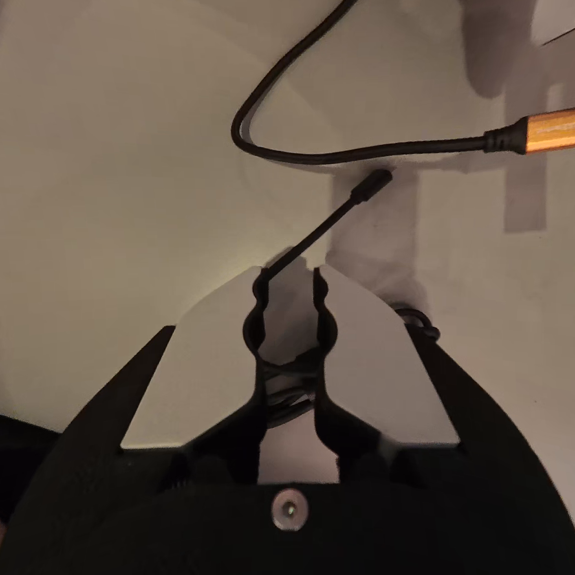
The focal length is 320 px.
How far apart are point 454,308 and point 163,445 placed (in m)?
0.175

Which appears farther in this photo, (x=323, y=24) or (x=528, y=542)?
(x=323, y=24)

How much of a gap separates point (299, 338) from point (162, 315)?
86 millimetres

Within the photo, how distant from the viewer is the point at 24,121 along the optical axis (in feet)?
0.624

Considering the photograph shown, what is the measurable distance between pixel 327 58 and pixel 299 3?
0.032m

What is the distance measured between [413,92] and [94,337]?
239 millimetres

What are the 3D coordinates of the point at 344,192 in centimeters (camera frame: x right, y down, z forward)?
(3.3, -5.5, 18.3)

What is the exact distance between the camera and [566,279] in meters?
0.179

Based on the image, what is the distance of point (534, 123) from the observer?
0.330 feet

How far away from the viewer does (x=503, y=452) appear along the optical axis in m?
0.061

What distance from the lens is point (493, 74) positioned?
170mm

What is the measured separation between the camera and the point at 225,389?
7.5 cm

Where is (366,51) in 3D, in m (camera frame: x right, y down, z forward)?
(0.044, -0.130, 0.174)

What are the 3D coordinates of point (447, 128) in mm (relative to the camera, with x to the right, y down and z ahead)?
(90, -89, 175)

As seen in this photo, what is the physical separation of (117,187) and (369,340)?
0.177 meters

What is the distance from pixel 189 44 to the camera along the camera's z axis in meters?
0.180

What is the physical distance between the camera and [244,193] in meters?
0.186

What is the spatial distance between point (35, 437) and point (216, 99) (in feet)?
0.773

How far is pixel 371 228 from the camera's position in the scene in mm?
184

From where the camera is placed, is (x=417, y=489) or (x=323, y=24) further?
(x=323, y=24)
